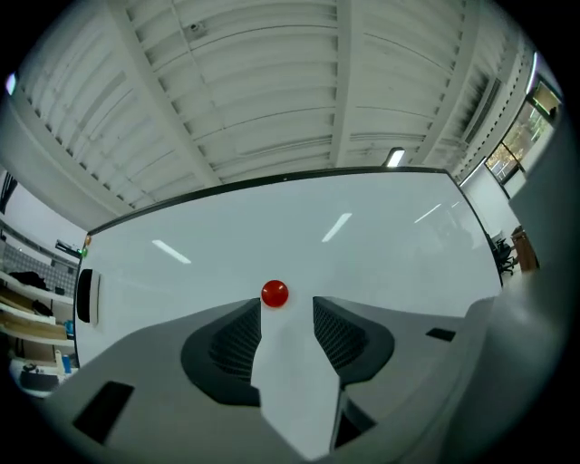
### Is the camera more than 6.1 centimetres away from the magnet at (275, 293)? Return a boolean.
true

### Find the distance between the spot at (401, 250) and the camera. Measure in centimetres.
16.6 centimetres

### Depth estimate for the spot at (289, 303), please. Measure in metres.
0.140 metres

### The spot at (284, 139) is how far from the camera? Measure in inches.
51.9 inches

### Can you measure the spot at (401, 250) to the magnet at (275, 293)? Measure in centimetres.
18.7 centimetres

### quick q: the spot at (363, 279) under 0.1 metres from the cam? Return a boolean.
false

